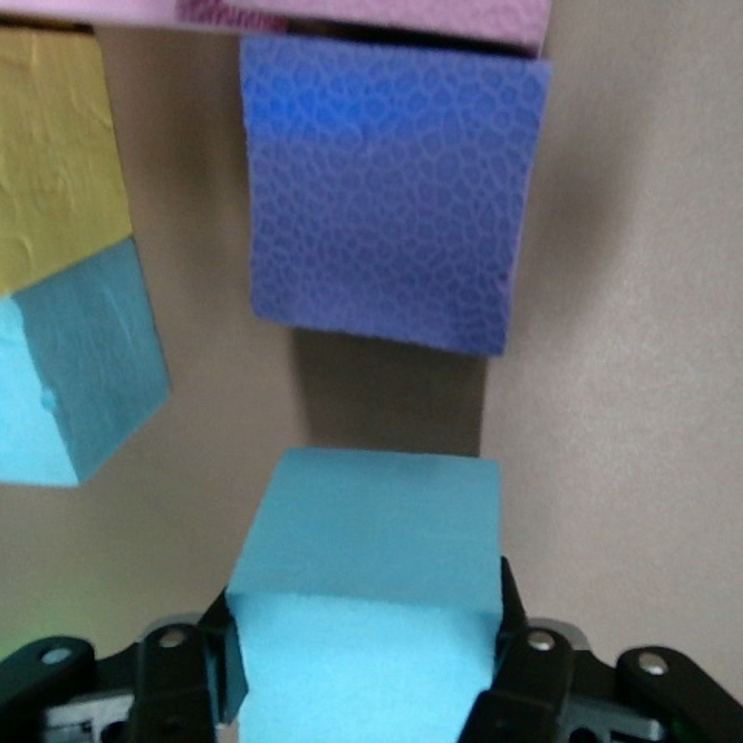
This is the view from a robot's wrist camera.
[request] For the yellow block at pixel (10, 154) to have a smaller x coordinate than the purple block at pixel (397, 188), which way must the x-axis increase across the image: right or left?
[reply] Right.
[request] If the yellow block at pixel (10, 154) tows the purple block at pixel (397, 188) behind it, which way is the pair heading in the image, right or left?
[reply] Left.
